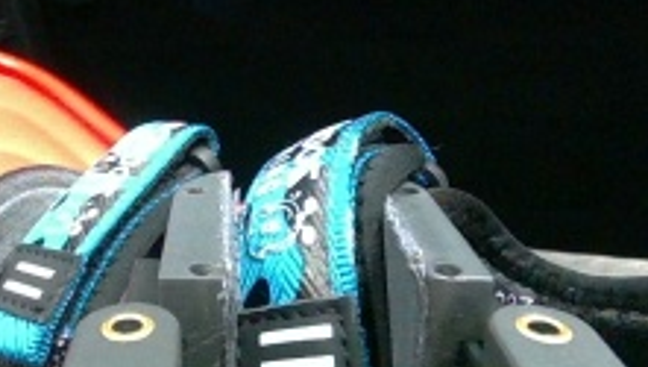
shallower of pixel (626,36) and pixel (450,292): Pixel (450,292).
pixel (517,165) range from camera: 1.5 m.
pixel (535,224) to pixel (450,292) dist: 1.6 m.
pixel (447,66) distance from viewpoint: 1.4 m.
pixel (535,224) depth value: 1.6 m.
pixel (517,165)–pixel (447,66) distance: 0.3 m.
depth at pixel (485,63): 1.4 m.
